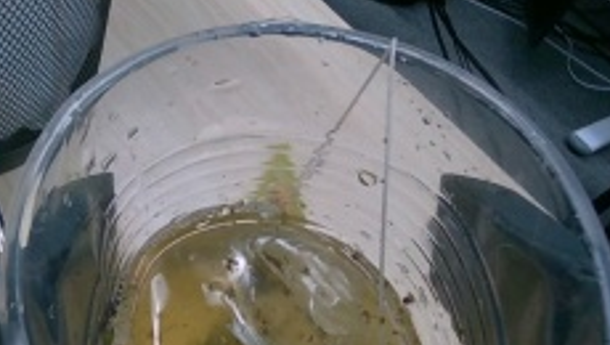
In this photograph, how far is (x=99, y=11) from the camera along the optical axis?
0.910 ft

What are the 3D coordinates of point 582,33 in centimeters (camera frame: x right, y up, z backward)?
(92.0, 46.9, -208.2)

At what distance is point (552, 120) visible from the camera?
65.99 inches

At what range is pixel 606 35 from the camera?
207.5cm

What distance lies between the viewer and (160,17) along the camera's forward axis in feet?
1.35

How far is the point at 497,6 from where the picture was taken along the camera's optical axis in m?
2.00

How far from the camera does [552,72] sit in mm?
1847

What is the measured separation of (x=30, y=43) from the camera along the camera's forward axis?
235mm

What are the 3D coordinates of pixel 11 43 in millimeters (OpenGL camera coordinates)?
(-123, 54, -227)

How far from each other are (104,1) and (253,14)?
19.1 centimetres

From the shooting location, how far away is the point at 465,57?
174.3 centimetres

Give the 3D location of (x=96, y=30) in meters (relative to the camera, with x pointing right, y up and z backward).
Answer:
(-0.107, 0.073, -0.284)

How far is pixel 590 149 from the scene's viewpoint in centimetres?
160.9

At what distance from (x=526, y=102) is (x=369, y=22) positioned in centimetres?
48.6
